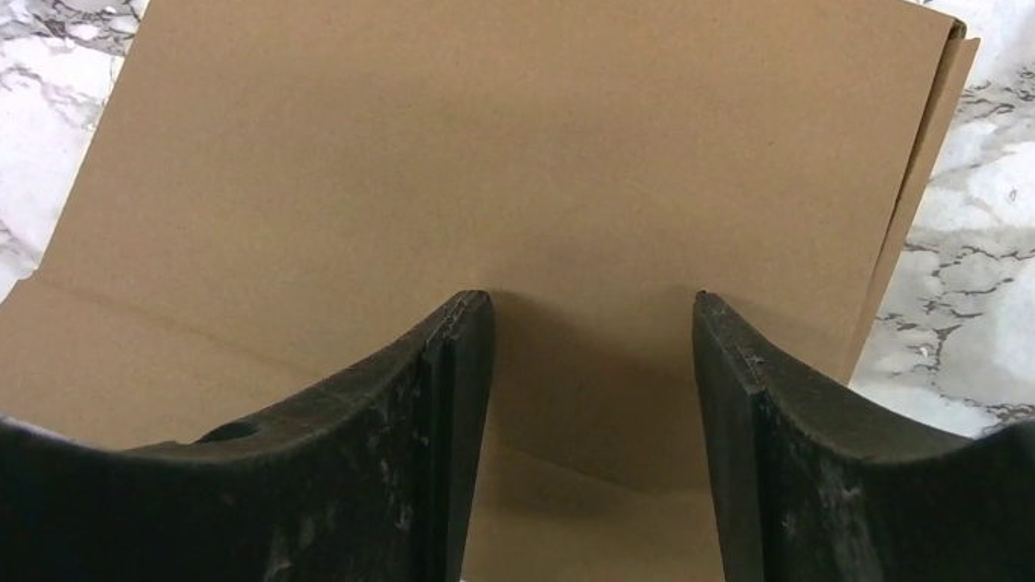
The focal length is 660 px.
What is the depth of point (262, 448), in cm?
6.1
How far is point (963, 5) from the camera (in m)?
0.187
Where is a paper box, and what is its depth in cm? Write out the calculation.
Location: (475, 86)
Edges: (116, 87), (859, 351)
Apparent size = √((859 - 116)² + (351 - 87)²) = 789 px
Real size ≈ 19.4 cm
Depth = focal length × real size / apparent size = 660 × 19.4 / 789 = 16.2 cm
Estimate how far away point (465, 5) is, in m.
0.159
